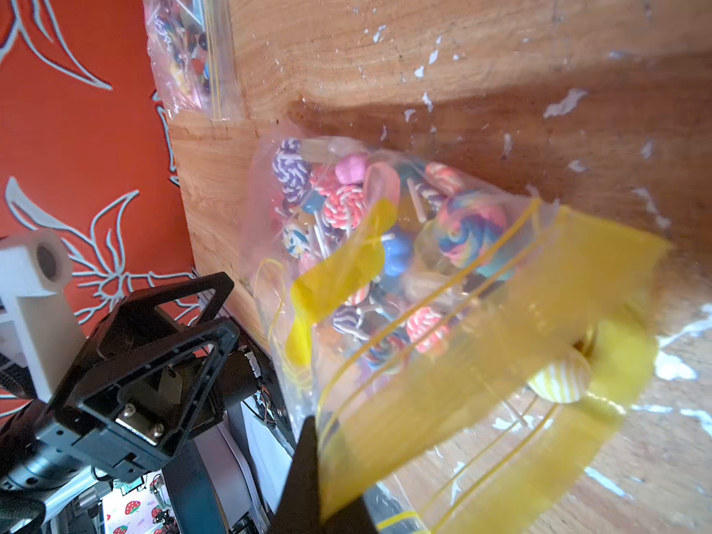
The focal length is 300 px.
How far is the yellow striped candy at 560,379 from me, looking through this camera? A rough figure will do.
4 in
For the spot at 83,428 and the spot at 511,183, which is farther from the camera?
The spot at 83,428
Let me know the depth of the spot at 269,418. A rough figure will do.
18 in
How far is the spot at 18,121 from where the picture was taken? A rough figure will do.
15 in
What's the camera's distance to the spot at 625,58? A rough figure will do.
4 in
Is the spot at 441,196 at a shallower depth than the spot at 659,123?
No
